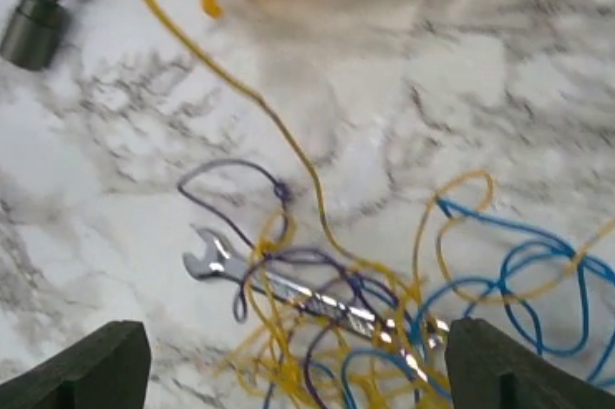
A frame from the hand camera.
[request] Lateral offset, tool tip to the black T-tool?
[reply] left: 15.9 cm
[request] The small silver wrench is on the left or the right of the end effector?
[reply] left
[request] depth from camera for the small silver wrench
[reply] approx. 31.0 cm
